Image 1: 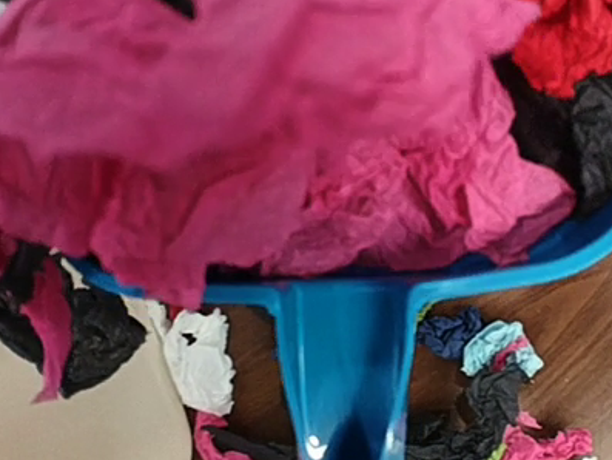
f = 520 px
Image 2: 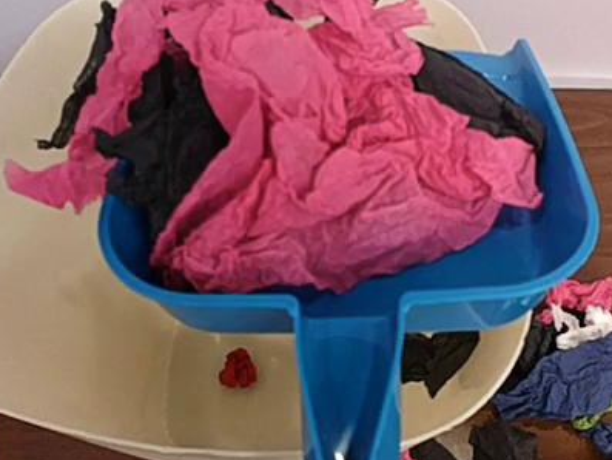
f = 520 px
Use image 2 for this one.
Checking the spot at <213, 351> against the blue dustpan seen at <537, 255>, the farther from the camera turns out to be the spot at <213, 351>.
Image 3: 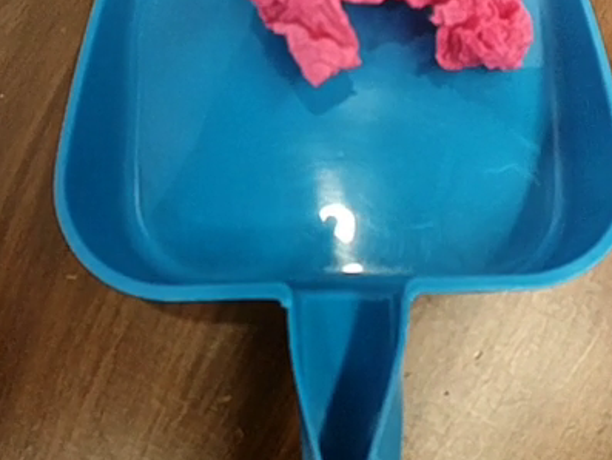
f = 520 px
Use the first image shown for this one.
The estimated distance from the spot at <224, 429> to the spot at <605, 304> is 26.9 centimetres.
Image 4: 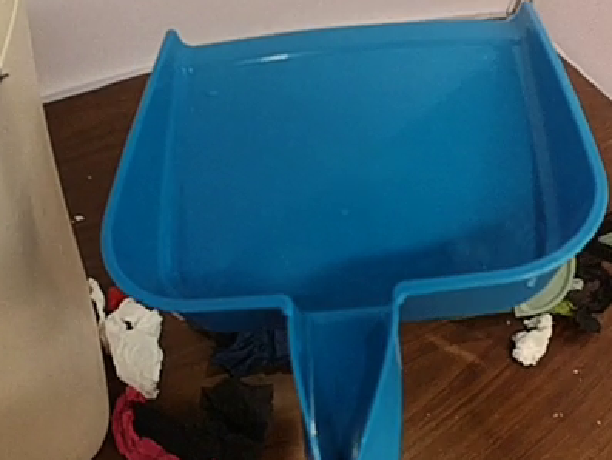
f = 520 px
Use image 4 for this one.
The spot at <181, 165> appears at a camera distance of 15.0 centimetres.
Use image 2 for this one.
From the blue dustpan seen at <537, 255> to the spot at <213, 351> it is 31.4 centimetres.
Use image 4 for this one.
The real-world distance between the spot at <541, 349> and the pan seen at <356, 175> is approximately 32.7 centimetres.
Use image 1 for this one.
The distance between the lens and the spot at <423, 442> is 27.4 centimetres.
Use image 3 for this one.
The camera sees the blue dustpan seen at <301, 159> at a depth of 11.6 centimetres.
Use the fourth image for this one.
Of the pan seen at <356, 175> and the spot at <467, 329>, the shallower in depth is the pan seen at <356, 175>.
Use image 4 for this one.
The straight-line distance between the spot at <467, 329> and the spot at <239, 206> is 31.9 centimetres.
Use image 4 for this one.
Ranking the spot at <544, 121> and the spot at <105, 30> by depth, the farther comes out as the spot at <105, 30>.
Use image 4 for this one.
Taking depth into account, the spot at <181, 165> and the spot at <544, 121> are 10.5 centimetres apart.
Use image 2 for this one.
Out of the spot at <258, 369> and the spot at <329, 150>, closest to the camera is the spot at <329, 150>.
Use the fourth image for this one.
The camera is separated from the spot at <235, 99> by 15.6 centimetres.
